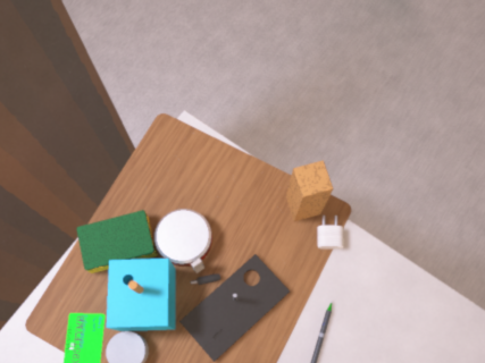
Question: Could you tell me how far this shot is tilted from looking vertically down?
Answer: 20 degrees

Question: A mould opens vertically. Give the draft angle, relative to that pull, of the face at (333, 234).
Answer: 89 degrees

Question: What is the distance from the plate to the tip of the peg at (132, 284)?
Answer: 4.5 centimeters

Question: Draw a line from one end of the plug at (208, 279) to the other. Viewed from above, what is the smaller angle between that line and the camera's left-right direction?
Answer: 12 degrees

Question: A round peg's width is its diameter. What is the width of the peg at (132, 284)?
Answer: 1.1 centimeters

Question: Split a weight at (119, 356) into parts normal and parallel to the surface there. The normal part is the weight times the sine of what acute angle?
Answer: 90 degrees

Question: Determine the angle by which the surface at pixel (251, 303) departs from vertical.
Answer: 90 degrees

